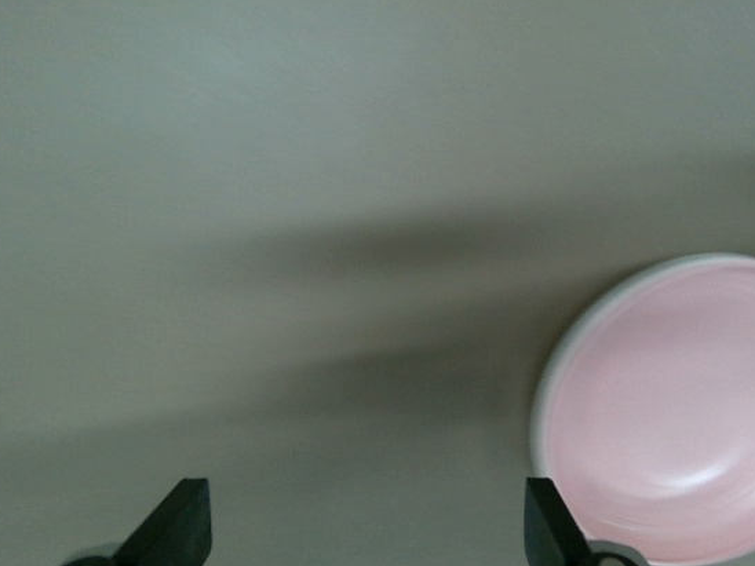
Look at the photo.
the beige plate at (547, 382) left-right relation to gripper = Right.
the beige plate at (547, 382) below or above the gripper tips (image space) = Above.
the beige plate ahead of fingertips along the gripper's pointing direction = 0.143m.
